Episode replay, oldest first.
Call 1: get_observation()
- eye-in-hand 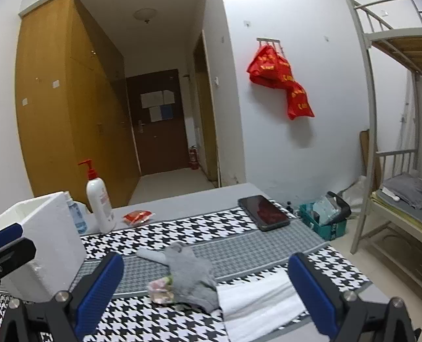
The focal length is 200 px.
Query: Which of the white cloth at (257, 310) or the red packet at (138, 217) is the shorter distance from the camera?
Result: The white cloth
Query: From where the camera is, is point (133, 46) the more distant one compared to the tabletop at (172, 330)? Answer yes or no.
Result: Yes
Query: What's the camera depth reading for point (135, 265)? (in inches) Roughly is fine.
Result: Roughly 13 in
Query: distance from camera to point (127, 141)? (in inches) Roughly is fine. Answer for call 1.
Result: Roughly 127 in
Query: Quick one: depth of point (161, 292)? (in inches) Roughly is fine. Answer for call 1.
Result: Roughly 10 in
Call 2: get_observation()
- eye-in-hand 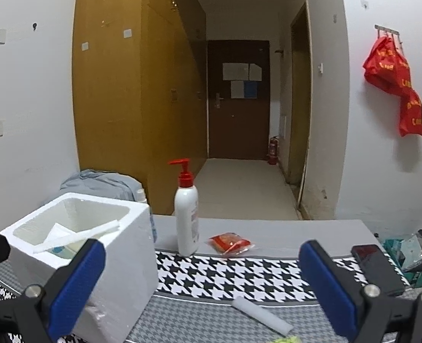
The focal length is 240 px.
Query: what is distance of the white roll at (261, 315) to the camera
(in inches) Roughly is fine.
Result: Roughly 12 in
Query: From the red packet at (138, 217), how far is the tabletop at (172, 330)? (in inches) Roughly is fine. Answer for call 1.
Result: Roughly 13 in
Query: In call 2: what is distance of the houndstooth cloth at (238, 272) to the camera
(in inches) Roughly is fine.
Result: Roughly 16 in
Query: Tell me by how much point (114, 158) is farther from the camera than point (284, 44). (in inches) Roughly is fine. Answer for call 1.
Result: Roughly 41 in
